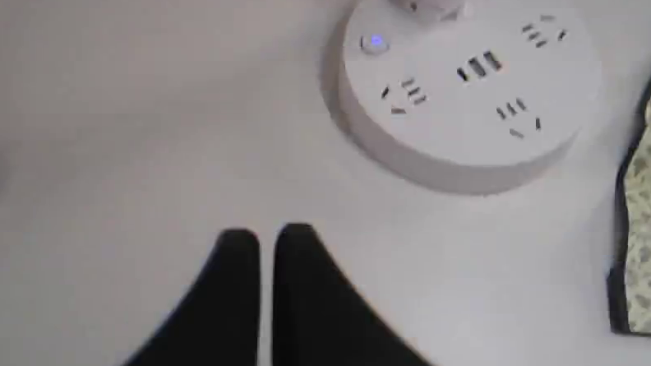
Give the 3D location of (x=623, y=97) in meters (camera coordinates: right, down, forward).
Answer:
(0.178, -0.052, 0.465)

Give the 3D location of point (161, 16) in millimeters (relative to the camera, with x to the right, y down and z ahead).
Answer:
(-109, -111, 481)

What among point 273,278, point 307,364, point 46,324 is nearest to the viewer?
point 307,364

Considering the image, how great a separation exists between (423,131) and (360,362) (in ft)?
1.127

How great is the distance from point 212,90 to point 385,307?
0.550 ft

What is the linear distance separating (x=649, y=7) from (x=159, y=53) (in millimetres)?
318

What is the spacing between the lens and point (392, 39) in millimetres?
440

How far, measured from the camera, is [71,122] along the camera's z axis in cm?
44.4

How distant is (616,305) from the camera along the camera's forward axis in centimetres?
40.6

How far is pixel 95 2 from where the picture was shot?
1.589ft

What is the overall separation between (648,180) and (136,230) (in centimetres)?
28.5

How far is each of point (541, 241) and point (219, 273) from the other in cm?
35.0

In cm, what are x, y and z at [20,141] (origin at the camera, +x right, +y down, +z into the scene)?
(-18.6, -2.4, 43.7)

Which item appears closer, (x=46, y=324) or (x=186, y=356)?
(x=186, y=356)

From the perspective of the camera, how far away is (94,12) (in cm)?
48.0

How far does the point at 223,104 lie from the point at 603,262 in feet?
0.754

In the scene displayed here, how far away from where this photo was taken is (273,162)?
438 millimetres

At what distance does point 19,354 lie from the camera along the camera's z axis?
384 mm

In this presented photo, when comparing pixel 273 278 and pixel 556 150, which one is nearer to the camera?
pixel 273 278

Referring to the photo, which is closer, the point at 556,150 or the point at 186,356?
the point at 186,356

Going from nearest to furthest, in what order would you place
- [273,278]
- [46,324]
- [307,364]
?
[307,364], [273,278], [46,324]

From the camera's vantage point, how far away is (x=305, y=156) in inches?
17.33

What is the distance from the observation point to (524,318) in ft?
1.330
